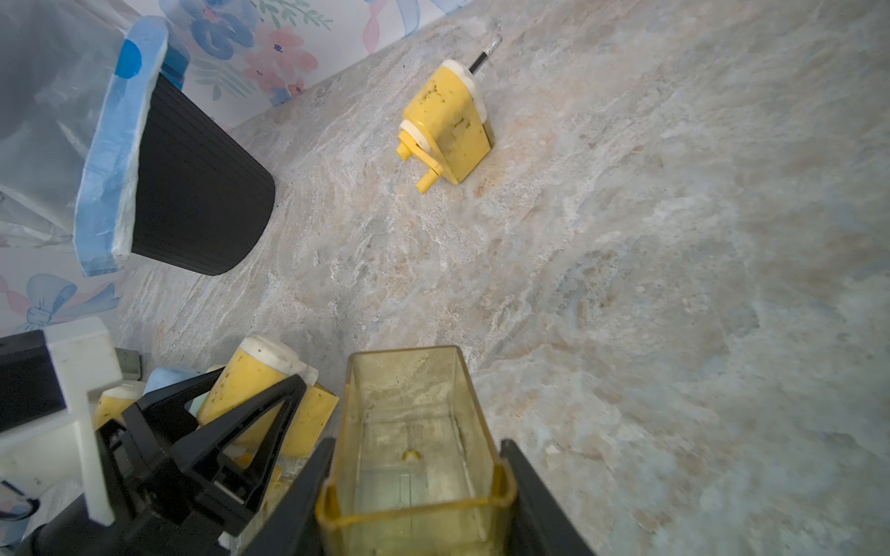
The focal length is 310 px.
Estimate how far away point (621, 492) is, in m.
0.192
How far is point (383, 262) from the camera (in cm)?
33.9
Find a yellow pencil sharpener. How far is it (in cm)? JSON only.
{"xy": [446, 135], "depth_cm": 27.9}
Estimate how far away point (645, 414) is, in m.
0.200
